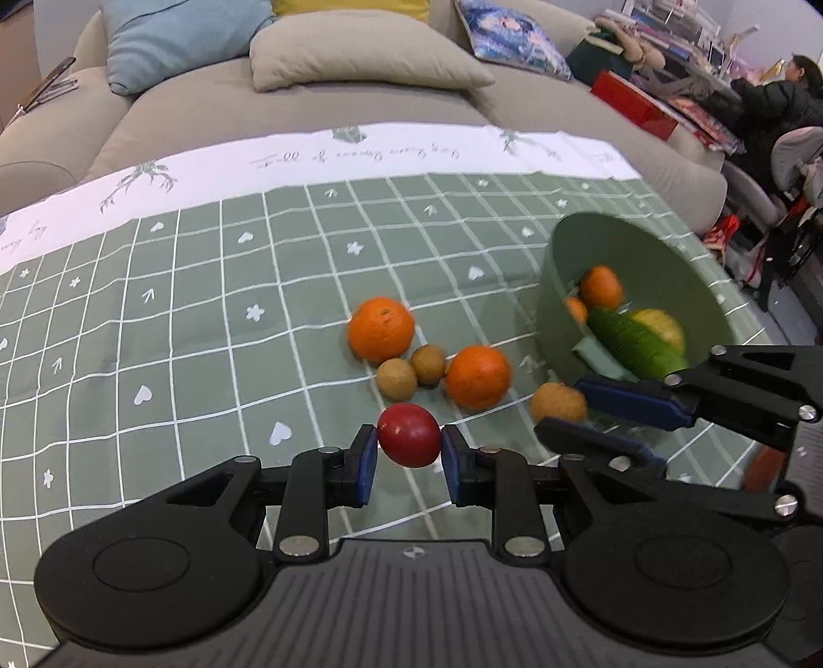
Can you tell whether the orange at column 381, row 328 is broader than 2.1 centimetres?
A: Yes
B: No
A
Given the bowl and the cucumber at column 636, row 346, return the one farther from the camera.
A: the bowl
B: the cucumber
A
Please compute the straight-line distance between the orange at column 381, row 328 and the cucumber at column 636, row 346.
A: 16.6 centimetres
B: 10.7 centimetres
A
